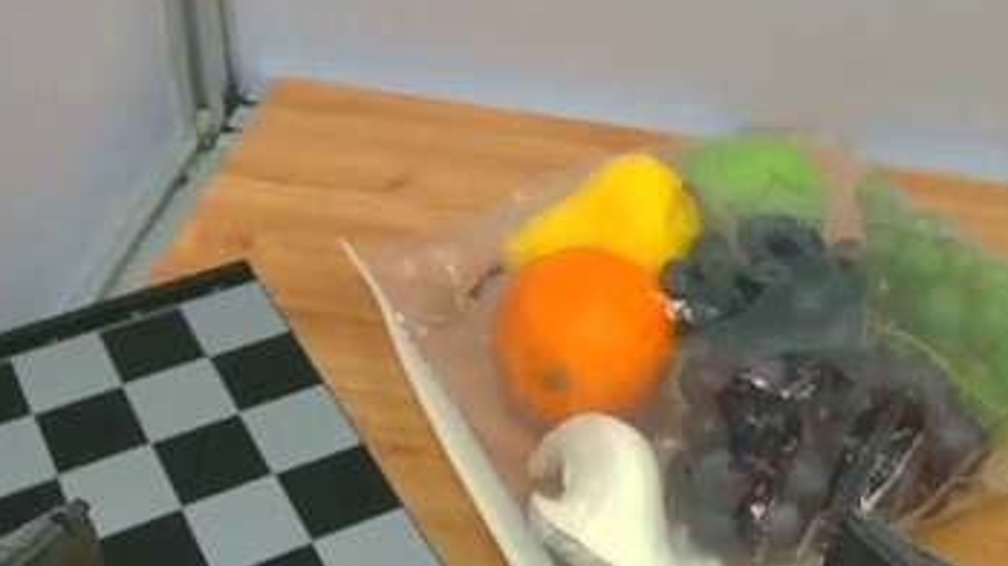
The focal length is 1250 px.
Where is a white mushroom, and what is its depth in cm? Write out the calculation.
Position in the image: (599, 524)
Opposite edges: (560, 556), (664, 494)
Size in pixels = √((664 - 560)² + (556 - 494)²) = 121 px
Actual size ≈ 4.4 cm
Depth = focal length × actual size / size in pixels = 1250 × 4.4 / 121 = 45.5 cm
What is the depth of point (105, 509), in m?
0.443
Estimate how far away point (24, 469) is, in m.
0.456
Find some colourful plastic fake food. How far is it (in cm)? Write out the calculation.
Position in the image: (625, 215)
Opposite edges: (541, 212), (697, 212)
Size in pixels = 697 - 541 = 156 px
Actual size ≈ 6.7 cm
Depth = focal length × actual size / size in pixels = 1250 × 6.7 / 156 = 53.7 cm
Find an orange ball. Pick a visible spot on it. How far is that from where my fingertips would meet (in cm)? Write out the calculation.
Where the fingertips would meet: pixel (460, 540), depth ≈ 14.9 cm
Orange ball: pixel (581, 316), depth ≈ 48.8 cm
Ahead = object depth - fingertip depth = 48.8 - 14.9 = 33.9 cm
Right of the fingertips ≈ 4.4 cm
Down from the fingertips ≈ -4.7 cm
Total distance = √(ahead² + right² + down²) = √(33.9² + 4.4² + (-4.7)²) = 34.5 cm
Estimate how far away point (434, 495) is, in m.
0.501
